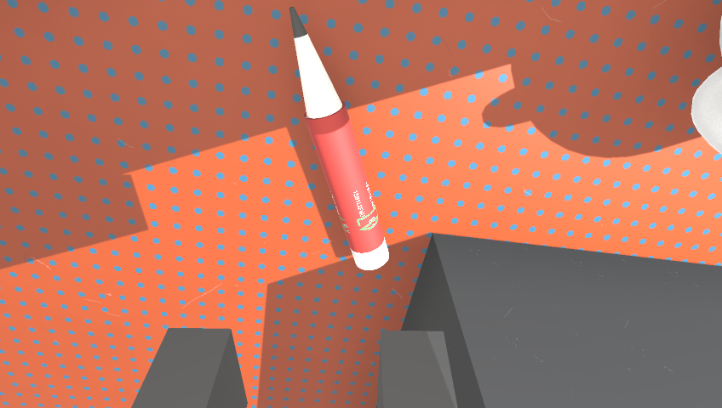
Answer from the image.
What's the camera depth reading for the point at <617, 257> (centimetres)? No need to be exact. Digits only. 22
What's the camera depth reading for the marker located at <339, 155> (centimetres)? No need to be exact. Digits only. 17
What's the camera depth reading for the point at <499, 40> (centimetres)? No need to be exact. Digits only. 16
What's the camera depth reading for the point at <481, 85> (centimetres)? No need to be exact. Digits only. 17
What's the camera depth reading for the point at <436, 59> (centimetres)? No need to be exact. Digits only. 16
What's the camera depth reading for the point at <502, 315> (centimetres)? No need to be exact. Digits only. 17
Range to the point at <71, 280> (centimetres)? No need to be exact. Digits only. 21
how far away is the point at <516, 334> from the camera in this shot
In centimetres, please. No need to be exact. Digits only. 16
